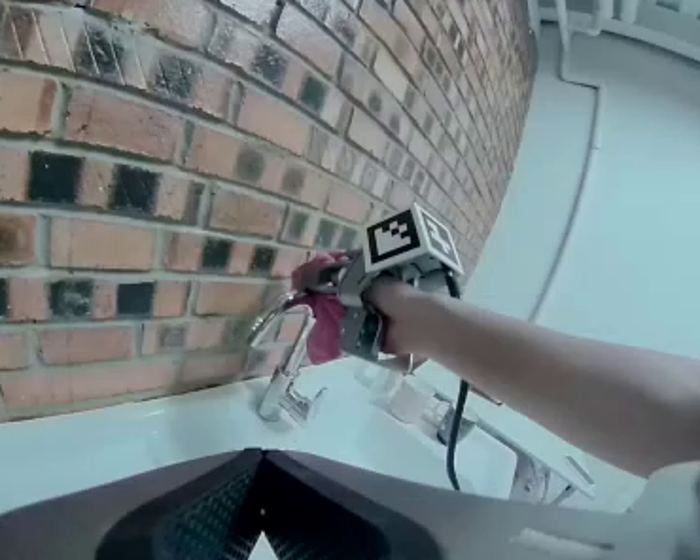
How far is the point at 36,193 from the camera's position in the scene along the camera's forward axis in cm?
14.7

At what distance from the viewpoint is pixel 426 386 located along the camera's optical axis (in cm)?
69.0

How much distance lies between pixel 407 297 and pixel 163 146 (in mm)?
279

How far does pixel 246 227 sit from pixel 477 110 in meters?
0.822

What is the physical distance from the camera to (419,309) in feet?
0.878

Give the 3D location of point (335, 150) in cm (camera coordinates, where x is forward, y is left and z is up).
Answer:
(42.8, 1.4, 19.6)

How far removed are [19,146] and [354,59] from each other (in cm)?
42.8

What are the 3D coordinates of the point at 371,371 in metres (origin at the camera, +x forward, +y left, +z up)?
(0.780, -0.067, -0.249)

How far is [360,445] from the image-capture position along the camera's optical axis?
52.0 cm

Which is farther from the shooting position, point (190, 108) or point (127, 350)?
point (127, 350)

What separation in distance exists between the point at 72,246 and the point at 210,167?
168 mm

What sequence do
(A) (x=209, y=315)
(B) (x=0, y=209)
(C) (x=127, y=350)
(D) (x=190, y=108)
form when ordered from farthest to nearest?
(A) (x=209, y=315) > (C) (x=127, y=350) > (D) (x=190, y=108) > (B) (x=0, y=209)

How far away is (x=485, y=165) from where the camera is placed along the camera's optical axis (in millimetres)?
1040

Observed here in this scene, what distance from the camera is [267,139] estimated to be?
32.6cm

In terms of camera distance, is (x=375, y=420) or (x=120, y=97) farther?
(x=375, y=420)

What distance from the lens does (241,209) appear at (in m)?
0.334

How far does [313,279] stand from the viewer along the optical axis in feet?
1.174

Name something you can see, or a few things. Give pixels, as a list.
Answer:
- faucet (282, 360)
